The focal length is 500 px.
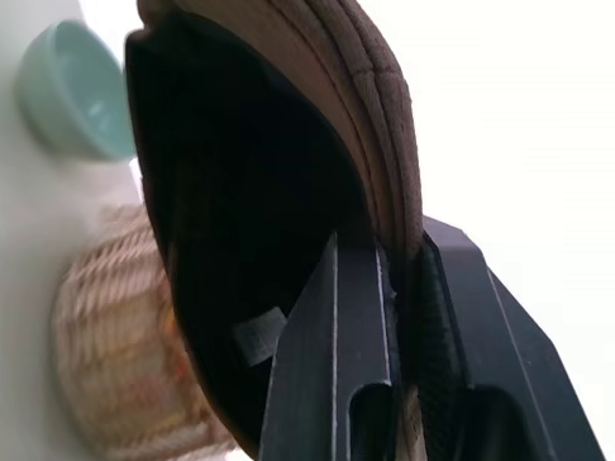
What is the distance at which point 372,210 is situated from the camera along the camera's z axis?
76mm

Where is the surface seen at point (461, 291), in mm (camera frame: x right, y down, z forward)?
(21, 8, 68)

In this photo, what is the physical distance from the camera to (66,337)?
334 mm

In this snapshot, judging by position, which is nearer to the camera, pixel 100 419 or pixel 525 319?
pixel 525 319

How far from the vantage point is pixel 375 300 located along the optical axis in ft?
0.219

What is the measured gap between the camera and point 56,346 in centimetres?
36.1

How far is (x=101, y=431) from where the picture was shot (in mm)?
339

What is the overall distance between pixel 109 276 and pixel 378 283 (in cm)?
31.3

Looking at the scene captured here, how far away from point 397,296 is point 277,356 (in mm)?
22

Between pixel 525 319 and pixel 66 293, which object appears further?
pixel 66 293

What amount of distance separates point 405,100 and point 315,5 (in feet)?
0.063

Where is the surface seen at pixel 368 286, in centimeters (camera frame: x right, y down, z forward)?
(0.8, 0.8, 6.8)

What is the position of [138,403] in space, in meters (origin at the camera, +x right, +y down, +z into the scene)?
(-0.109, 0.111, 0.331)

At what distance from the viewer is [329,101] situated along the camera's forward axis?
0.076 metres

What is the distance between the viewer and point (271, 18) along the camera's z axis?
7.6 centimetres

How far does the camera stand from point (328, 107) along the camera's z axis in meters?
0.077

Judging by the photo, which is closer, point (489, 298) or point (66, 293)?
point (489, 298)

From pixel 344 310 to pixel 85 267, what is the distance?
0.341 metres

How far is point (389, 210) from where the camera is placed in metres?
0.075

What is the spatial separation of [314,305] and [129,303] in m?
0.290
